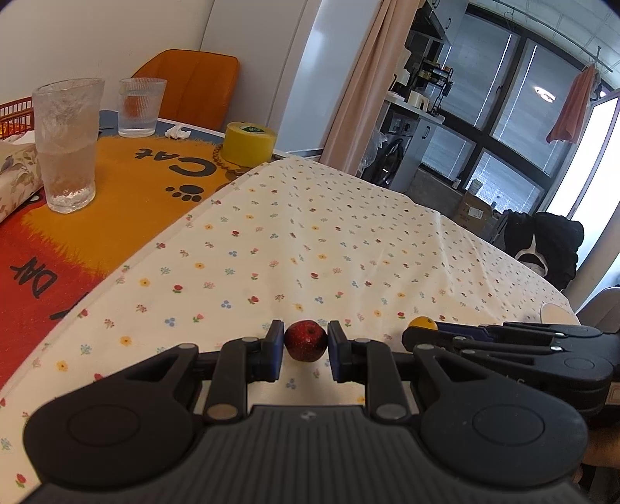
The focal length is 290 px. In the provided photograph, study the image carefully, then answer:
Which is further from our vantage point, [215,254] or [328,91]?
[328,91]

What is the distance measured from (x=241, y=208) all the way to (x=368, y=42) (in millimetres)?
1039

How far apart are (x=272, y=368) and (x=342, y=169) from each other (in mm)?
1205

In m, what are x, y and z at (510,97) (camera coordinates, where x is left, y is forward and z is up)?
(-1.864, 1.835, 1.491)

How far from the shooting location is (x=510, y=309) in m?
0.324

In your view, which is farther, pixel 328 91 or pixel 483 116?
pixel 483 116

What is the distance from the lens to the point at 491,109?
6.597ft

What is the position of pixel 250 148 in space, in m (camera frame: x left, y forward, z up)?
(0.083, 0.388, 0.159)

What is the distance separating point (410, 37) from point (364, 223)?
2771 mm

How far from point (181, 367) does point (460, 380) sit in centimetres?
8.8

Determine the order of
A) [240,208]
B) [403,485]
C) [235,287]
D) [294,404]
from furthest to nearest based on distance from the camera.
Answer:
1. [240,208]
2. [235,287]
3. [294,404]
4. [403,485]

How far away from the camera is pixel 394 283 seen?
28.0 centimetres

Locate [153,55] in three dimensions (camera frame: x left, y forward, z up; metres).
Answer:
(0.589, 0.773, 0.777)

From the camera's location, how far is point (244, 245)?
0.823 ft

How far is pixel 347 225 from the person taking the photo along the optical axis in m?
0.346

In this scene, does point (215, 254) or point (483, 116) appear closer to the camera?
point (215, 254)

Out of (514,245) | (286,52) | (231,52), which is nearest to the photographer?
(286,52)

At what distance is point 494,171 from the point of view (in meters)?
2.234

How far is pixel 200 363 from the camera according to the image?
9.0 centimetres

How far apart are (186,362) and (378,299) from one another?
7.85 inches

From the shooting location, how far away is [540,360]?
3.85 inches

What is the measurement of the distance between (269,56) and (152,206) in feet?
2.558

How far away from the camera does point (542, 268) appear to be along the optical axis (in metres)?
0.940
